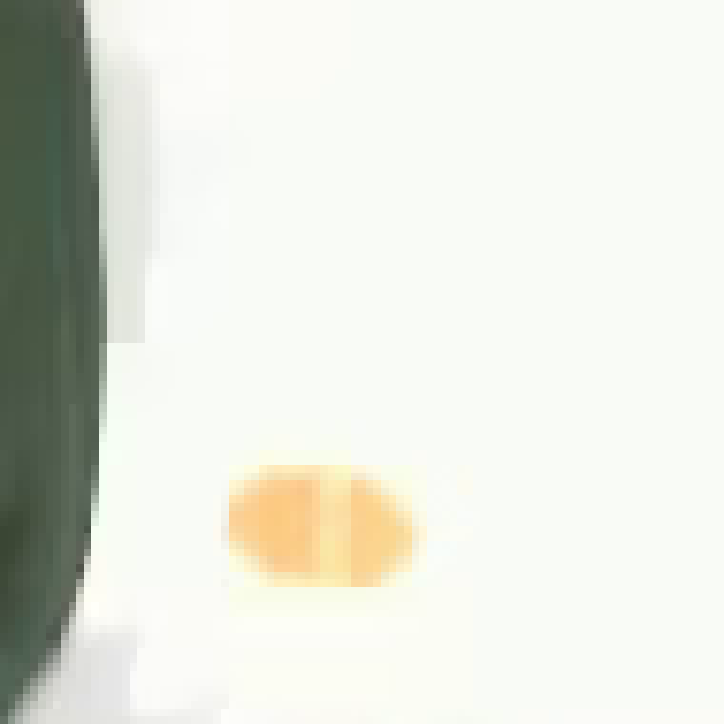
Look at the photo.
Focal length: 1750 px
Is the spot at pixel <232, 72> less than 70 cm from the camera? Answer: Yes
